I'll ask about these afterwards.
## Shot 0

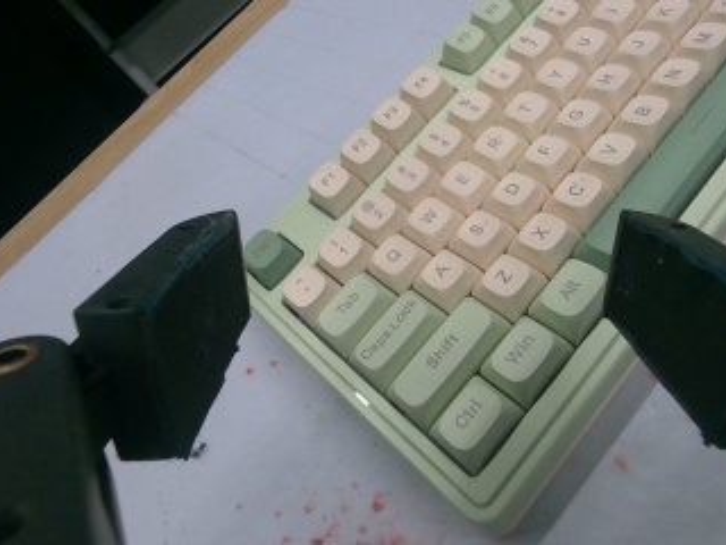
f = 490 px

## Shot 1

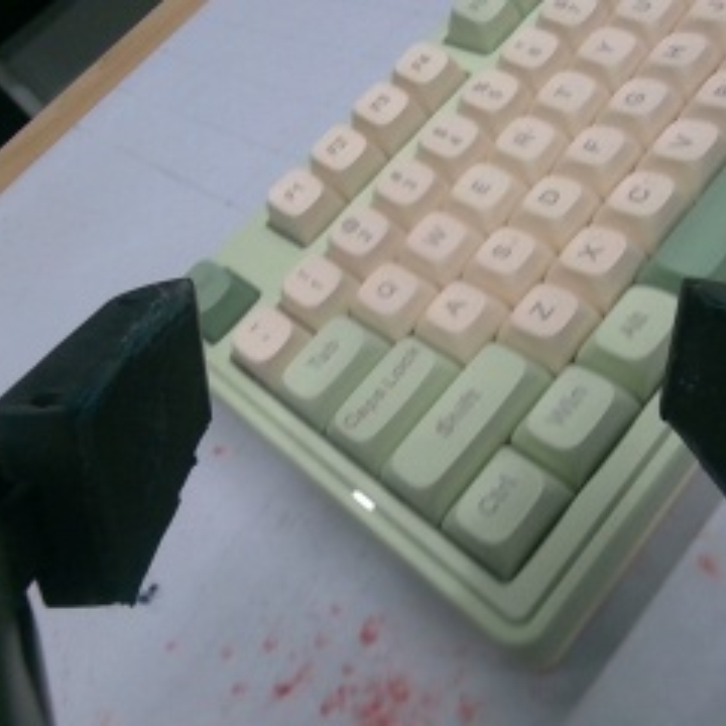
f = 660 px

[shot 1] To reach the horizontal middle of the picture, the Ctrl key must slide left.
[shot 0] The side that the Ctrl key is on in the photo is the right.
